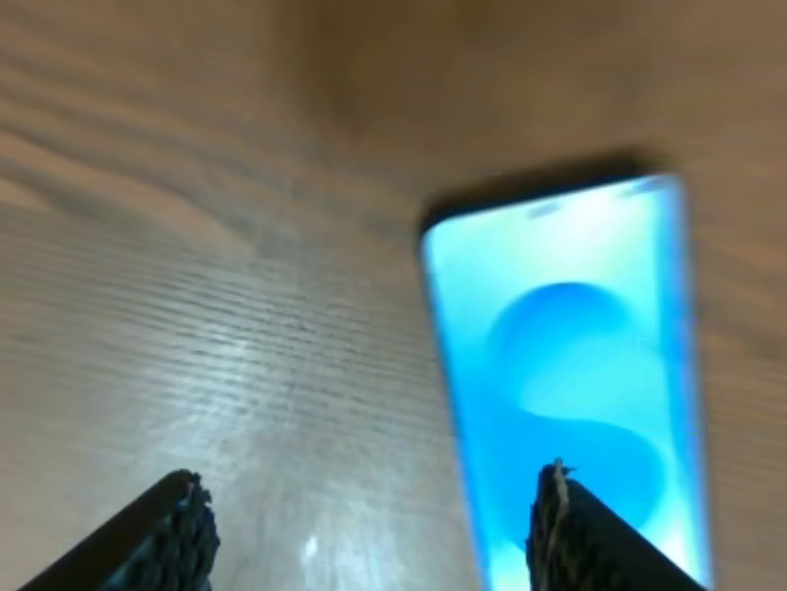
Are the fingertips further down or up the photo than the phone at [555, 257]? down
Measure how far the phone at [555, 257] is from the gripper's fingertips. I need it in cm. 12.2
